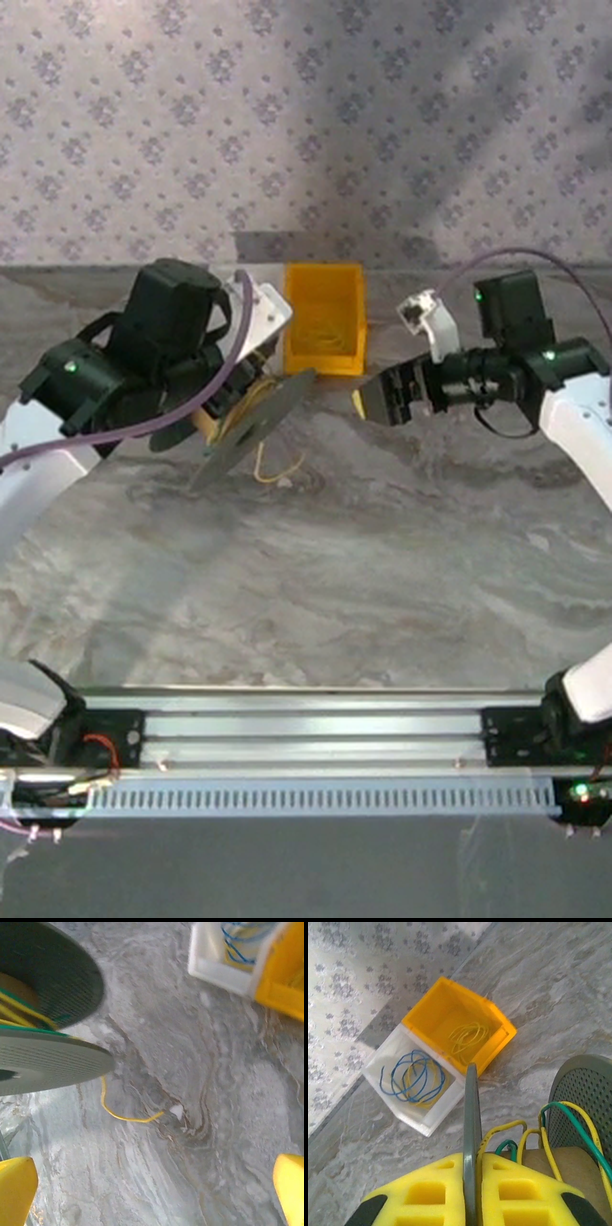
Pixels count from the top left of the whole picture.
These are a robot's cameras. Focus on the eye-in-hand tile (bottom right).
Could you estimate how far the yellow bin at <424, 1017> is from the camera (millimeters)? 499 millimeters
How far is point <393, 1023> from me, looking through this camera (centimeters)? 58 centimeters
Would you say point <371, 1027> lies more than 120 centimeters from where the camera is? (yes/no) no
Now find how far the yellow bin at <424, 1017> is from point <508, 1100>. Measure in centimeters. 23 centimeters
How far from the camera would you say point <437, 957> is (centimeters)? 56 centimeters
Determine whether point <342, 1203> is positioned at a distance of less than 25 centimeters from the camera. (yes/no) no
